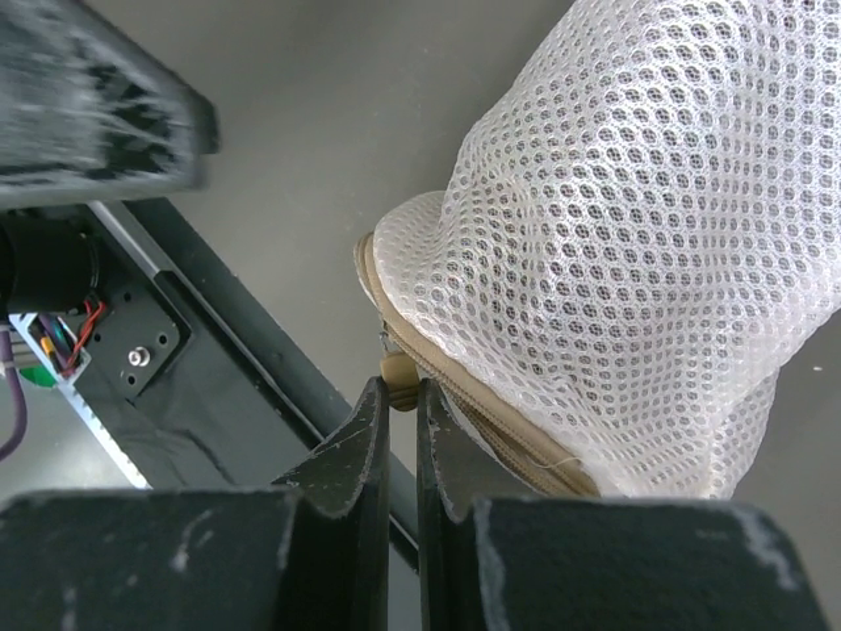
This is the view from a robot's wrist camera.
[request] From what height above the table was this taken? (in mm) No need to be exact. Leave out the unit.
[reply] 282
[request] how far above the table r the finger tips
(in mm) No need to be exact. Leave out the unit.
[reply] 142
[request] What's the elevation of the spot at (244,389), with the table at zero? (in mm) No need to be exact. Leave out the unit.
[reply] 0
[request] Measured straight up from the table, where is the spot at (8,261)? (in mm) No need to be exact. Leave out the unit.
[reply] 64
